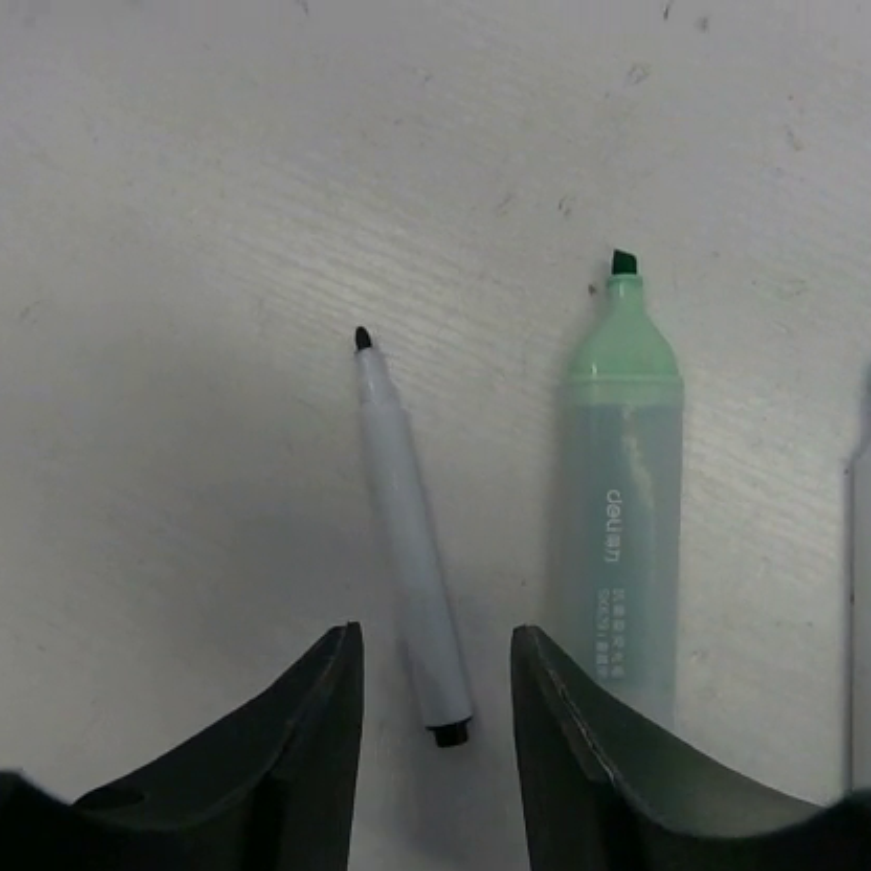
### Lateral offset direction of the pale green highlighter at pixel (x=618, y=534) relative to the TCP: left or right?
Right!

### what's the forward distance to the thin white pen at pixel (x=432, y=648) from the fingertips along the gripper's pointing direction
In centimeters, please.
Roughly 0.7 cm.

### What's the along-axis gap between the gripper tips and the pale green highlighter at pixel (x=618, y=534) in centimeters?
Approximately 1.6 cm.

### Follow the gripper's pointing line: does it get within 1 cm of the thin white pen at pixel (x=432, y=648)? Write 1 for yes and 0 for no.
0

